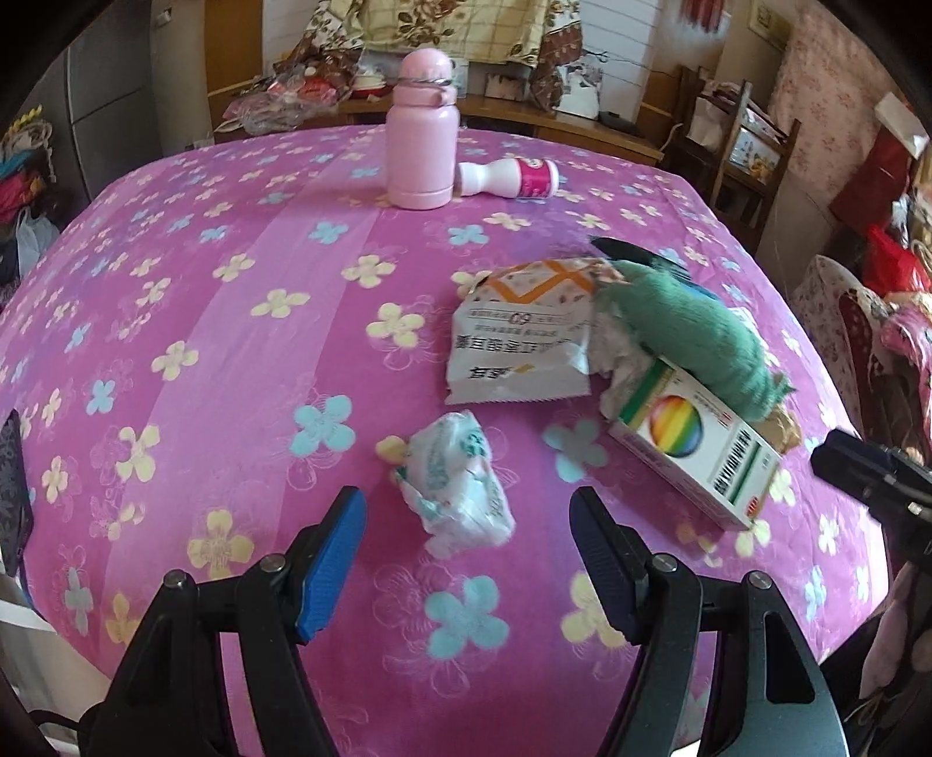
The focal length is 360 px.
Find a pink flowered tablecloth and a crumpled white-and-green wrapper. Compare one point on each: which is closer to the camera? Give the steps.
Pink flowered tablecloth: pixel (233, 361), depth ≈ 19.4 cm
Crumpled white-and-green wrapper: pixel (461, 490), depth ≈ 12.7 cm
Depths: 12.7 < 19.4
Closer: crumpled white-and-green wrapper
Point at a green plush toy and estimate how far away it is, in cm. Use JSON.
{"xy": [682, 332], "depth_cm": 15.5}
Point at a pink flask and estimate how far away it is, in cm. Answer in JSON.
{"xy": [423, 146], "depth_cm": 26.1}
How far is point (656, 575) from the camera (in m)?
0.069
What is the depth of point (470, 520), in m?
0.123
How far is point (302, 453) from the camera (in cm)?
16.7
